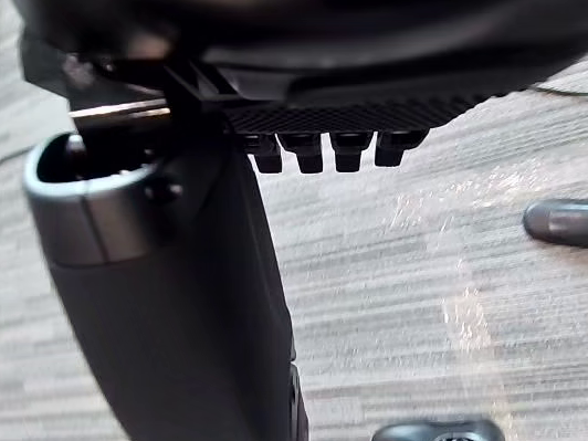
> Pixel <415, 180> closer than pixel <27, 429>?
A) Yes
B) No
A
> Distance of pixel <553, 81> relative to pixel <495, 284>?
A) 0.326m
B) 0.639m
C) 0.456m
A
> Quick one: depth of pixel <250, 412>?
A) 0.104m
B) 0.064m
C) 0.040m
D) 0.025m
B
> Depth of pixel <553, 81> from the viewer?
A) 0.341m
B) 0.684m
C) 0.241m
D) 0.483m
D
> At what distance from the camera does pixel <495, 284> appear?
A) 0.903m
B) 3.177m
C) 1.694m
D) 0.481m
D
